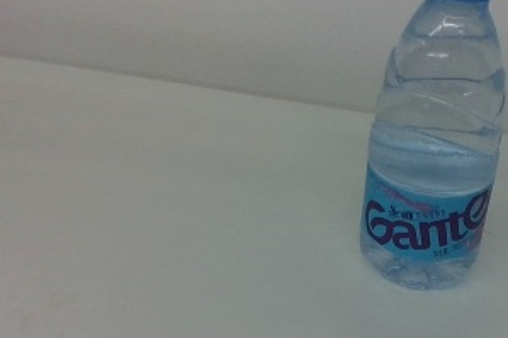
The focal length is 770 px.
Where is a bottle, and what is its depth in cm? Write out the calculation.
Position in the image: (435, 135)
Edge pixels: (377, 110), (500, 125)
Size in the image = √((500 - 377)² + (125 - 110)²) = 124 px
Real size ≈ 5.7 cm
Depth = focal length × real size / size in the image = 770 × 5.7 / 124 = 35.4 cm
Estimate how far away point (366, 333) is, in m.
0.366
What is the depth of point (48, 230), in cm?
41.1
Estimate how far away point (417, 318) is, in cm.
38.0
